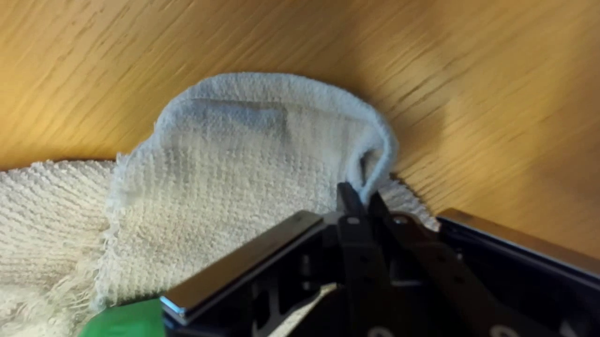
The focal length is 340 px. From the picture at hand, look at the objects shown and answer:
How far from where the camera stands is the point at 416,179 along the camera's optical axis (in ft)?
0.593

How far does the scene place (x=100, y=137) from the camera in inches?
7.38

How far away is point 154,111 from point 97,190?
48 millimetres

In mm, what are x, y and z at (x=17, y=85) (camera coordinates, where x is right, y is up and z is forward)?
(-149, 44, 180)

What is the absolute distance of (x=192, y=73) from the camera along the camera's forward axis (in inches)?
6.68

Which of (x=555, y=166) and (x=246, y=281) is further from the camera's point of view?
(x=555, y=166)

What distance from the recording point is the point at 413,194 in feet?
0.598

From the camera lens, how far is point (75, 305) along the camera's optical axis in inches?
7.30

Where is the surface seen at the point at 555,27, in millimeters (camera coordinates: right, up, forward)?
(110, 61, 148)

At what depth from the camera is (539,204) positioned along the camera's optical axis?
0.180 m

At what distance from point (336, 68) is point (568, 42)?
0.101 m

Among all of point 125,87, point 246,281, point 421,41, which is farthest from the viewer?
point 125,87

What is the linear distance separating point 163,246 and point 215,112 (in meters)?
0.073

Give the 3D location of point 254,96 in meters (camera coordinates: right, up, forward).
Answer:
(-0.021, 0.034, 0.159)

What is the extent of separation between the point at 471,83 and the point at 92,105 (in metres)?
0.190

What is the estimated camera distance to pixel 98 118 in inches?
7.21

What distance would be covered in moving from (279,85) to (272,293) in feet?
0.309

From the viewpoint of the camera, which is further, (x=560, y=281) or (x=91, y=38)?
(x=91, y=38)

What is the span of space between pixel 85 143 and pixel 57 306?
89 millimetres

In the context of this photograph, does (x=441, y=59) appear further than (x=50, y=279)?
No

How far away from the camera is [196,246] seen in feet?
0.567

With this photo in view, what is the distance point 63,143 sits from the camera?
0.191m

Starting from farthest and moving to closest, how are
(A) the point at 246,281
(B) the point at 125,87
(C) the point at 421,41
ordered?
(B) the point at 125,87 > (C) the point at 421,41 > (A) the point at 246,281
